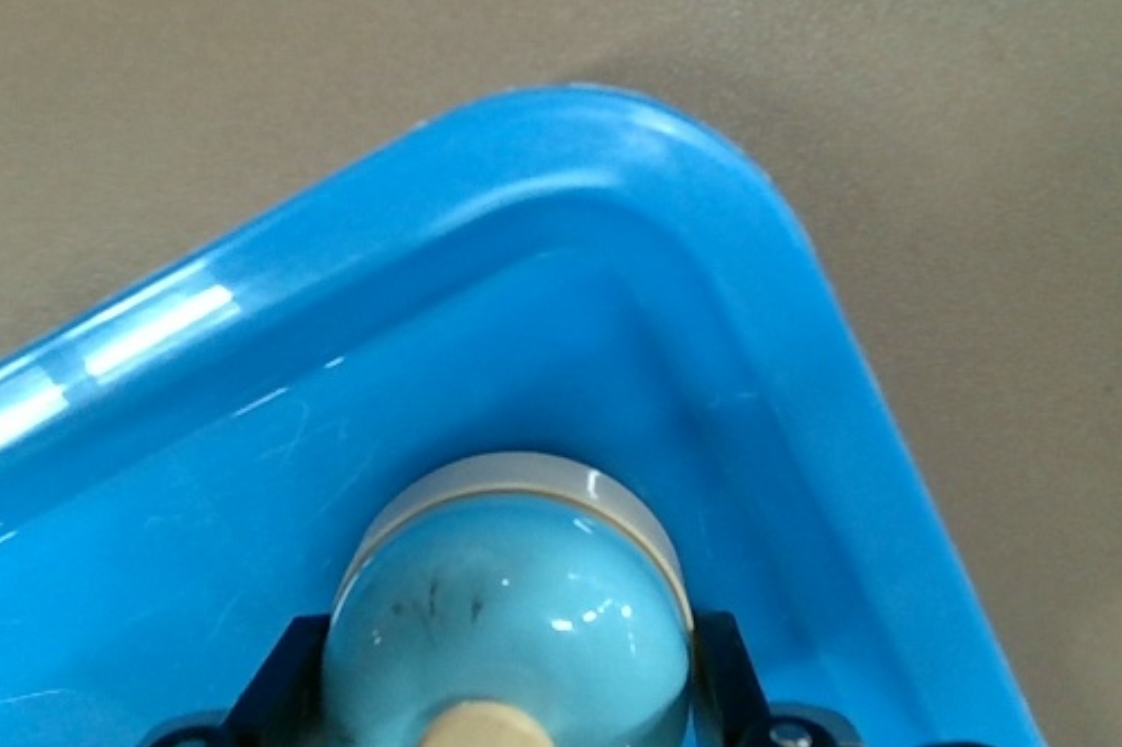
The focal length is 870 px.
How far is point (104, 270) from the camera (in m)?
0.153
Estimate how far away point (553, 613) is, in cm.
12.4
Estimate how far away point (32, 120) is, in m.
0.148
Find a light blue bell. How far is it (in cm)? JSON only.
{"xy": [506, 671], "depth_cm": 12.0}
